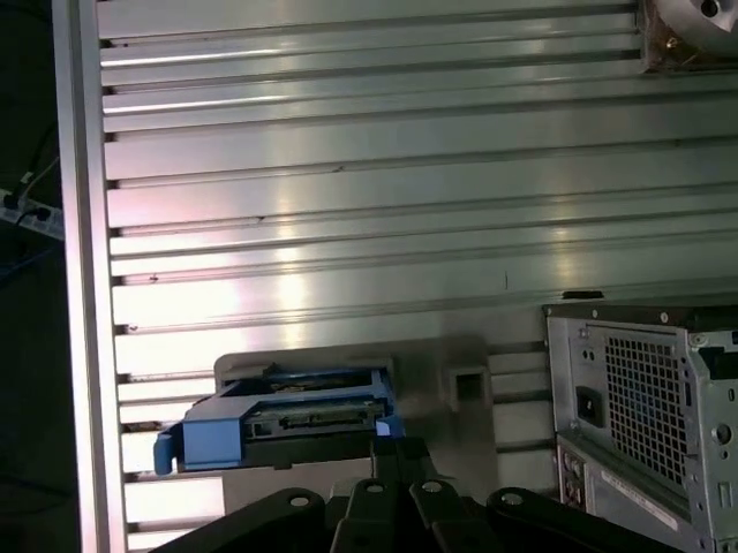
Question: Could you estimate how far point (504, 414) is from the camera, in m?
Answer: about 0.370 m

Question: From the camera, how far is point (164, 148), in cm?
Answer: about 37.8 cm

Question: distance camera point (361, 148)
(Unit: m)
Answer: about 0.379 m

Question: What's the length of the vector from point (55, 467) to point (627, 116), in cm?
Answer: about 145.1 cm

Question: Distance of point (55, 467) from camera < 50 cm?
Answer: nope

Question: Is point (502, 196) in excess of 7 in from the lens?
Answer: yep

